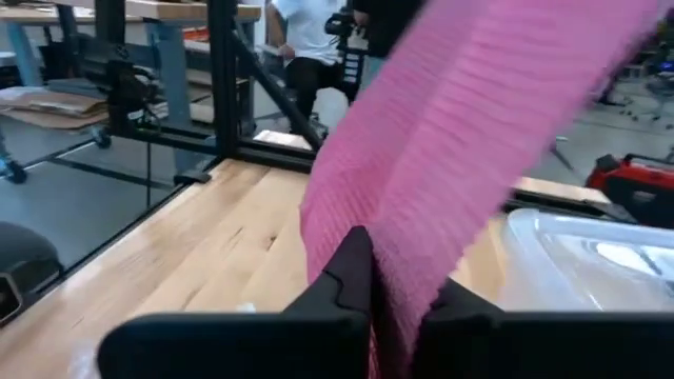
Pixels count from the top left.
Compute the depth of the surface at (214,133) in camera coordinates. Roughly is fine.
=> Estimated at 0.67 meters.
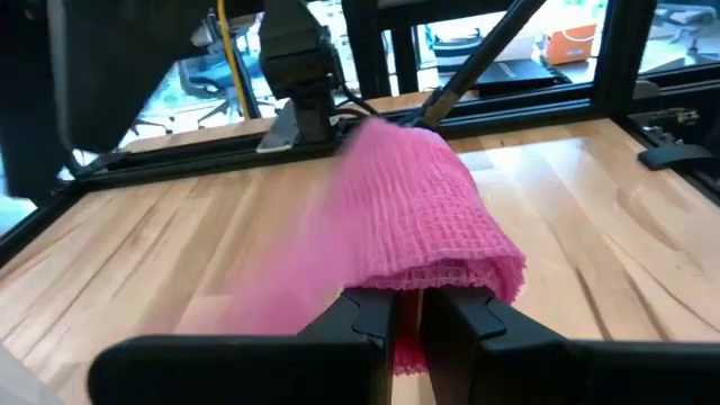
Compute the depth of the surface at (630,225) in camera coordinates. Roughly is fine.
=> Estimated at 0.29 meters.
